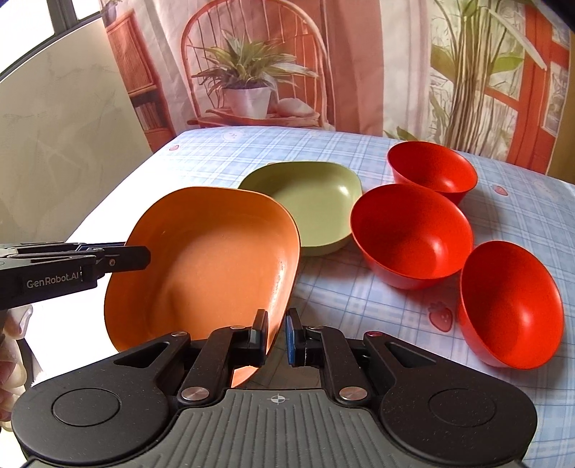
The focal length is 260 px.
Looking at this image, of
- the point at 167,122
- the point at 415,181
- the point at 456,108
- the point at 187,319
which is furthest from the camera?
the point at 167,122

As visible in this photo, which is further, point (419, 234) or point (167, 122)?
point (167, 122)

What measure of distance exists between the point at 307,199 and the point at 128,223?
0.283 m

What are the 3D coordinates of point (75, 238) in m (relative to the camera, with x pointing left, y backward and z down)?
(0.371, -0.402, -0.024)

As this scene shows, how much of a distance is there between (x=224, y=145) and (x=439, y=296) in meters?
0.453

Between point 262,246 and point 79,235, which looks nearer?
point 262,246

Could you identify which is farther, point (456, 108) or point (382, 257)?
point (456, 108)

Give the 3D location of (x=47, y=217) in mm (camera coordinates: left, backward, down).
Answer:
(960, -832, -142)

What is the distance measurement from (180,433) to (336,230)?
0.274m

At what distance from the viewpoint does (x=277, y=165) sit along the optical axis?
0.351 metres

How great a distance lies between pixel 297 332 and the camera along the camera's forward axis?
102mm

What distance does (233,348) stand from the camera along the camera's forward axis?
3.52 inches

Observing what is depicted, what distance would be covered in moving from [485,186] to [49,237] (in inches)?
55.93

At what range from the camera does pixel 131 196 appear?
1.457 feet

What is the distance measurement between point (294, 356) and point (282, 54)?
24.08 inches

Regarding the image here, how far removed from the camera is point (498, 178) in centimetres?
31.6

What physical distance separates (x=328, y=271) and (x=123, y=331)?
0.194 metres

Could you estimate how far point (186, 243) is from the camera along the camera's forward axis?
0.212m

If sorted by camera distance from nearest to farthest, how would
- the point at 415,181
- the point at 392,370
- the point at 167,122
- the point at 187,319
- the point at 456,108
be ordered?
the point at 392,370 < the point at 187,319 < the point at 415,181 < the point at 456,108 < the point at 167,122

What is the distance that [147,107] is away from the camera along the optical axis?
785 millimetres

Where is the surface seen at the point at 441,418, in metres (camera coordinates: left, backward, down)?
(-0.036, -0.041, 0.036)

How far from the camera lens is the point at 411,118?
1.528 feet

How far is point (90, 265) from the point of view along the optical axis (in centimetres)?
13.3
